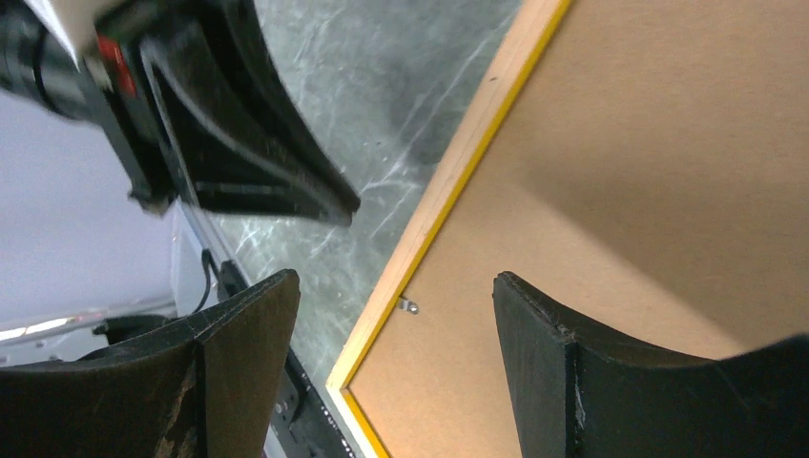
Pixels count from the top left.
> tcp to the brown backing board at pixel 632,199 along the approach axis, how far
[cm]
About 3.1 cm along the axis.
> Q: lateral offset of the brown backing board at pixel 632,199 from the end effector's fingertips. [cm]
I'd say 9.3 cm right.
